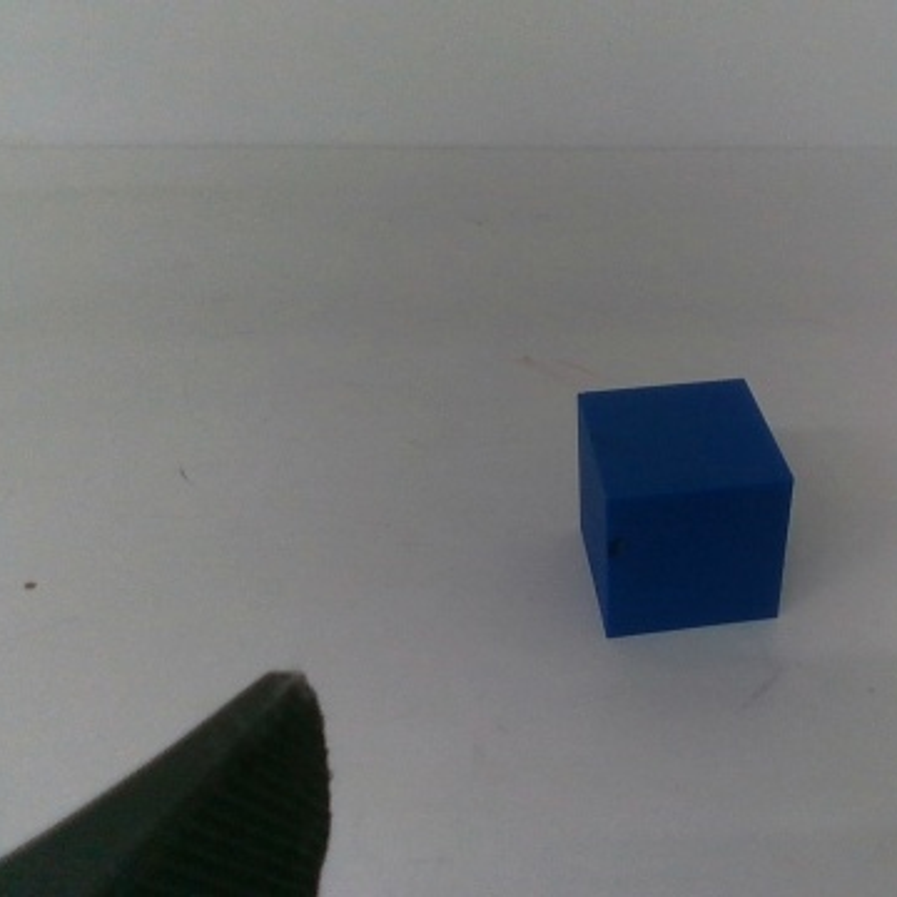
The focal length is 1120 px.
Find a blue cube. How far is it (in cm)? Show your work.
Location: (688, 477)
Opposite edges: (676, 384), (696, 625)
Apparent size = sqrt((696 - 676)**2 + (625 - 384)**2) = 242 px
Real size ~ 6.8 cm
Distance from the camera = focal length * real size / apparent size = 1120 * 6.8 / 242 = 31.5 cm
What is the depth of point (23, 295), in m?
0.485
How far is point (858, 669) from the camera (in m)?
0.303
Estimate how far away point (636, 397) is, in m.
0.321
